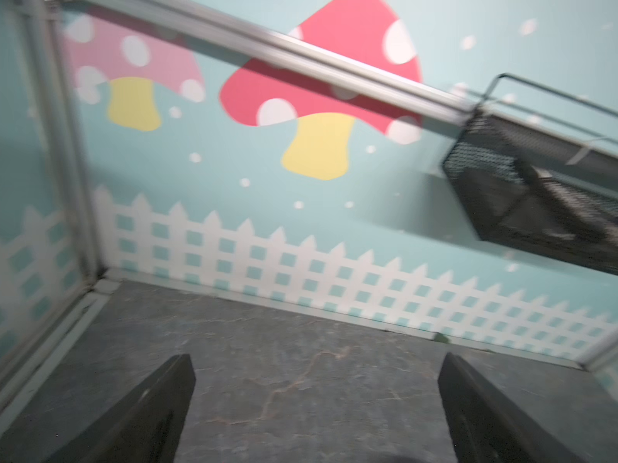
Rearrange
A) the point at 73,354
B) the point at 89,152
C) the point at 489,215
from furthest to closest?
the point at 89,152
the point at 73,354
the point at 489,215

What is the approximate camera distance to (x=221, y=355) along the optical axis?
43.3 cm

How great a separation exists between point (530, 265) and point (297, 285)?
1.575ft

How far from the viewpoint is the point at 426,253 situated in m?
0.507

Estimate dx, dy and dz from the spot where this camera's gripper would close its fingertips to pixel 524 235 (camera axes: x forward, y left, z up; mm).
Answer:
(173, -226, 45)

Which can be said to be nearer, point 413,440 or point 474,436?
point 474,436

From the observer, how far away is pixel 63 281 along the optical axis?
0.428m

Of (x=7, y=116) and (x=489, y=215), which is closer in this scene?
(x=489, y=215)

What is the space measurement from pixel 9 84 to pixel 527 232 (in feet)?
1.979

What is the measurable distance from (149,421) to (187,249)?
0.464m

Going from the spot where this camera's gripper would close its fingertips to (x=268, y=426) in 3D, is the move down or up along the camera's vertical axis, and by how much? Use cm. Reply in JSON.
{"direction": "down", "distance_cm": 21.2}

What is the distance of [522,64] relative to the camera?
13.30 inches

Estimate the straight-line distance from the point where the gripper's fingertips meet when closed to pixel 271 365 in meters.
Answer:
0.391

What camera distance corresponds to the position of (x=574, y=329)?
2.050 feet

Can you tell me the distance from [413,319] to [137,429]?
627mm

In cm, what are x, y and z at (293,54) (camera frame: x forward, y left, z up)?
(31.7, 1.9, 20.8)

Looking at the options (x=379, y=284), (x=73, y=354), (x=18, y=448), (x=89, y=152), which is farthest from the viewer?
(x=379, y=284)

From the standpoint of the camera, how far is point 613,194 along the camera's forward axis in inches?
15.74

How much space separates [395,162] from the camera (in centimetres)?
41.3

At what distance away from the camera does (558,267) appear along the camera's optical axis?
526 millimetres

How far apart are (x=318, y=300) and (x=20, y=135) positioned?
0.524m

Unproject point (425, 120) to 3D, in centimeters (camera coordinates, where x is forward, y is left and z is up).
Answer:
(38.0, -17.5, 15.6)

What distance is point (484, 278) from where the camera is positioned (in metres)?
0.542

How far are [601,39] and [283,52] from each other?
0.414 meters

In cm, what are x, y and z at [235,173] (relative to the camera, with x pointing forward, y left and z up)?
(42.1, 12.0, 9.0)

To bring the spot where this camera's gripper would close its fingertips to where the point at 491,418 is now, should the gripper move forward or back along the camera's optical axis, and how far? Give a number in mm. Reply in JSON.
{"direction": "back", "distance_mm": 27}
